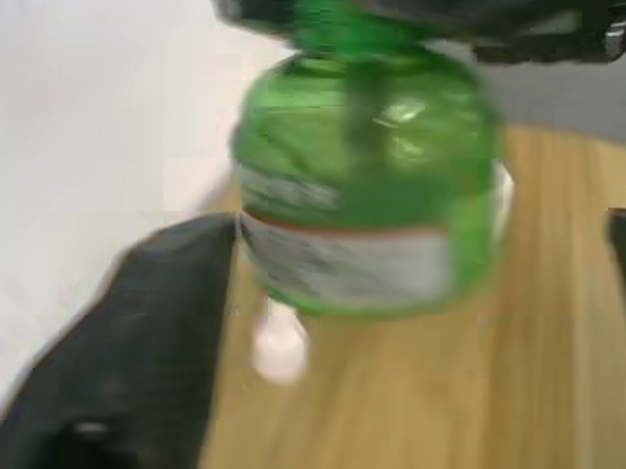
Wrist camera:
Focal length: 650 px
the point at 393,410 z distance from camera: 326 mm
the point at 283,257 compared to the point at 530,321, nearer: the point at 283,257
the point at 571,335 depth (from camera): 365 mm
the point at 425,98 z distance from camera: 99 mm
additional distance the point at 314,129 beyond the point at 51,366: 32 mm
